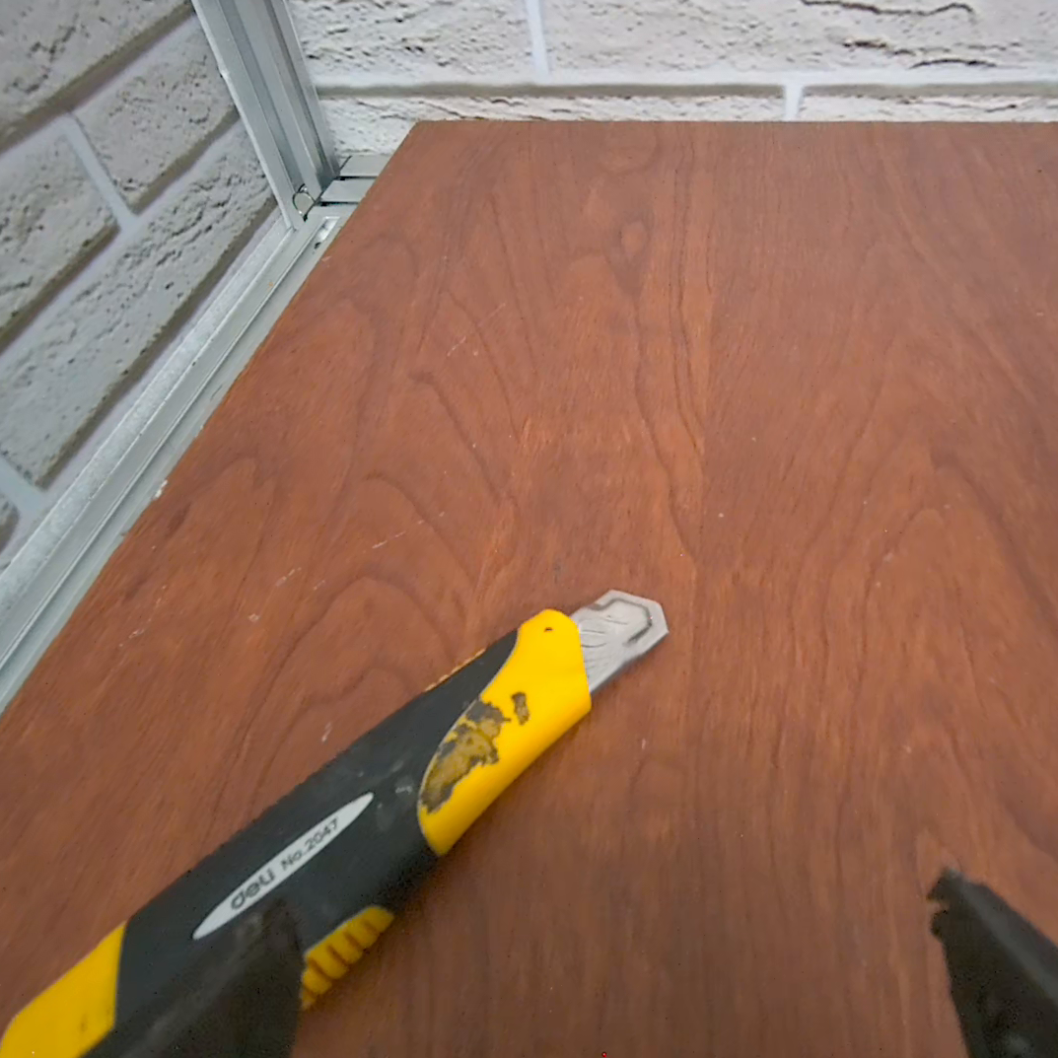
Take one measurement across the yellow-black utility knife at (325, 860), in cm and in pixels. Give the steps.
True size ~ 3.6 cm
Edge pixels: (278, 800), (380, 931)
Apparent size = sqrt((380 - 278)**2 + (931 - 800)**2) = 166 px
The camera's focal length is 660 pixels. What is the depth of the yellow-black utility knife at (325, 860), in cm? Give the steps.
Distance = focal length * true size / apparent size = 660 * 3.6 / 166 = 14.3 cm
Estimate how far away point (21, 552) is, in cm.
26.9
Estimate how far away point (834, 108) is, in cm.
37.4
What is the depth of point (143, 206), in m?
0.32
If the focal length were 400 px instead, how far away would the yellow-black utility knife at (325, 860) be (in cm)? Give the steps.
Distance = focal length * true size / apparent size = 400 * 3.6 / 166 = 8.7 cm
